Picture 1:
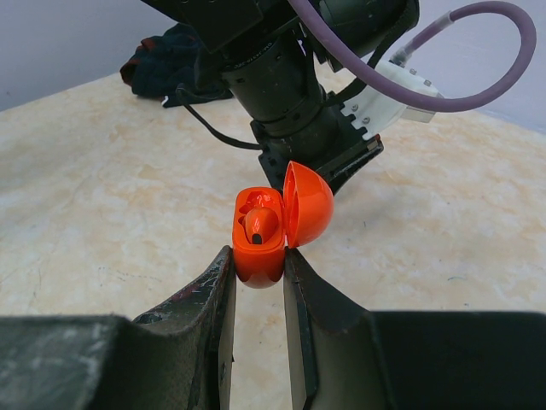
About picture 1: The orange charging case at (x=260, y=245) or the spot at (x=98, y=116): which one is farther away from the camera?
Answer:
The spot at (x=98, y=116), it's more distant.
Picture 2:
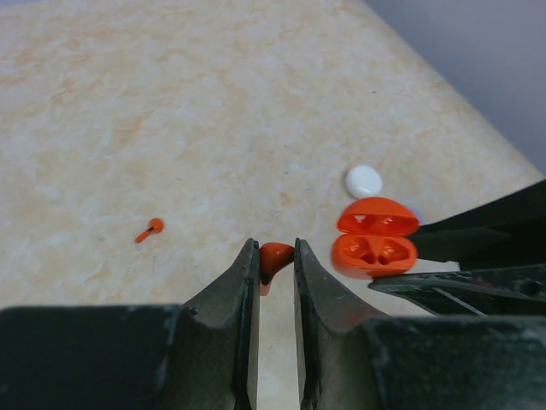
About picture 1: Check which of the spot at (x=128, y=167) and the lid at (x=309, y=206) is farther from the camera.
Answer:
I think the spot at (x=128, y=167).
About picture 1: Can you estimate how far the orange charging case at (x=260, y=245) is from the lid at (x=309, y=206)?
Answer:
Roughly 2.3 cm.
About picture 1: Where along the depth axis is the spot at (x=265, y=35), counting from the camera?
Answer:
20.0 cm, roughly.
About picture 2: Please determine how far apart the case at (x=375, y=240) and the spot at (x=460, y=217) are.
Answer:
Roughly 5.5 cm in a straight line.
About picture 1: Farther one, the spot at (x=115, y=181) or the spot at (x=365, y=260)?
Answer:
That's the spot at (x=115, y=181).
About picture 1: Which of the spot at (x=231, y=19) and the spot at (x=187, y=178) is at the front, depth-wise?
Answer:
Pretty sure it's the spot at (x=231, y=19).
